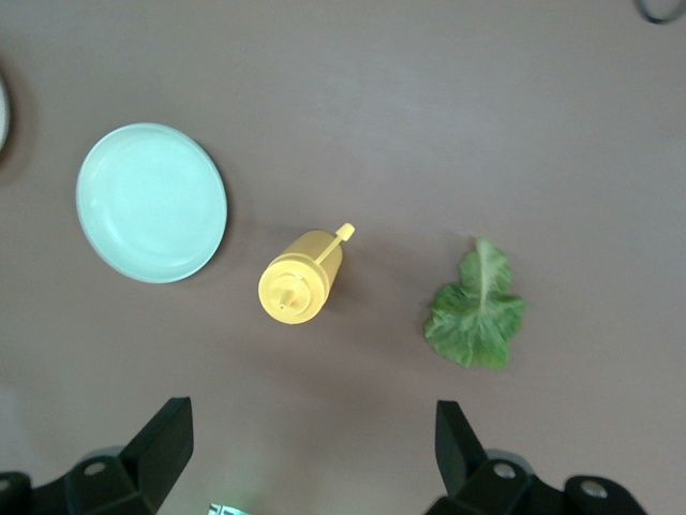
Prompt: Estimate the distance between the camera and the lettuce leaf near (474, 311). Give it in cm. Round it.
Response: about 50 centimetres

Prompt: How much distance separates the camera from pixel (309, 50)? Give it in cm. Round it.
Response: about 48 centimetres

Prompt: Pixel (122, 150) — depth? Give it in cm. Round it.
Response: about 52 centimetres

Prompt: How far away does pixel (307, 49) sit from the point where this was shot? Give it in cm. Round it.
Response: about 48 centimetres

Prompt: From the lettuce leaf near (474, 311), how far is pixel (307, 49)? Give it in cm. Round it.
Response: about 37 centimetres

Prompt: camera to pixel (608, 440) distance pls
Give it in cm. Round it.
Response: about 54 centimetres

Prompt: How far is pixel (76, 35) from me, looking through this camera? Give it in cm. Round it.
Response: about 51 centimetres

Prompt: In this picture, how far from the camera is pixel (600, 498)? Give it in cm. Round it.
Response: about 9 centimetres

